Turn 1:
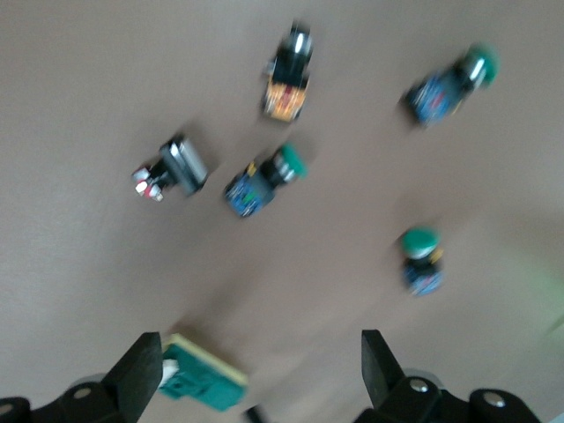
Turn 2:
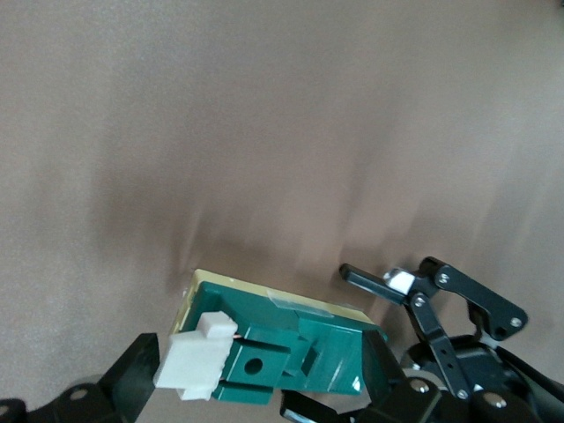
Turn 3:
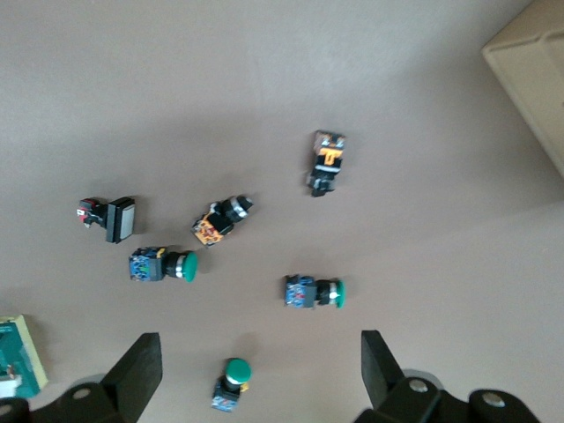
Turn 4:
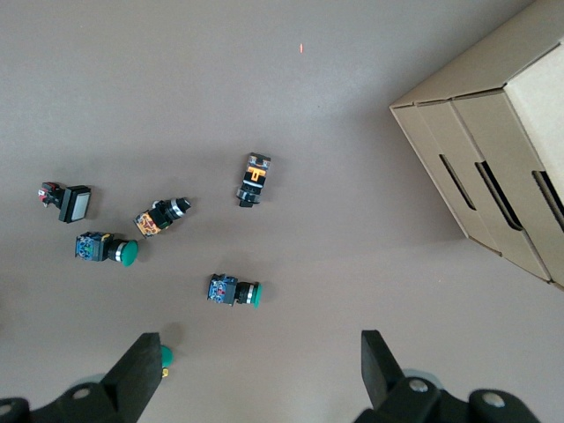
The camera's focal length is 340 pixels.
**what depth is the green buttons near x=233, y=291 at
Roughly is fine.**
511 mm

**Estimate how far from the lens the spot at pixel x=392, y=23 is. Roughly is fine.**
457 mm

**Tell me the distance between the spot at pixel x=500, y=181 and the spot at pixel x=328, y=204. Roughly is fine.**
236 mm

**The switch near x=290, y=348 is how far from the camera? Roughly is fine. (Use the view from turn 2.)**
163 mm

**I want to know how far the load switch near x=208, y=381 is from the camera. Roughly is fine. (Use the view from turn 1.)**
404 mm

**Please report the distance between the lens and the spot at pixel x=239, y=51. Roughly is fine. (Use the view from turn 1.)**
302 mm

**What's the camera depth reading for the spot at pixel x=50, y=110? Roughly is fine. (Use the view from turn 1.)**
297 mm

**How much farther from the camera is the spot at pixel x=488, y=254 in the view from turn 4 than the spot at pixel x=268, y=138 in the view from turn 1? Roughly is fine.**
207 mm

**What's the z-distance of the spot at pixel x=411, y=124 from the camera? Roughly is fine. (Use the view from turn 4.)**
450 mm

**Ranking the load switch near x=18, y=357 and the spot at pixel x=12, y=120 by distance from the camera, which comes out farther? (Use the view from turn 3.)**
the load switch near x=18, y=357

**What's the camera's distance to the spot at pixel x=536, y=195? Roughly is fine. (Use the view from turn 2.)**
263 mm

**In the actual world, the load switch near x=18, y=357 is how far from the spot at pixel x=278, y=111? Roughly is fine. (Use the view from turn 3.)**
474 mm

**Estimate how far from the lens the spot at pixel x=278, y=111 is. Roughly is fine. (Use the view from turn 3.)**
397 mm

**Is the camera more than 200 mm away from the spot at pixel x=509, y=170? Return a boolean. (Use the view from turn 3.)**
true

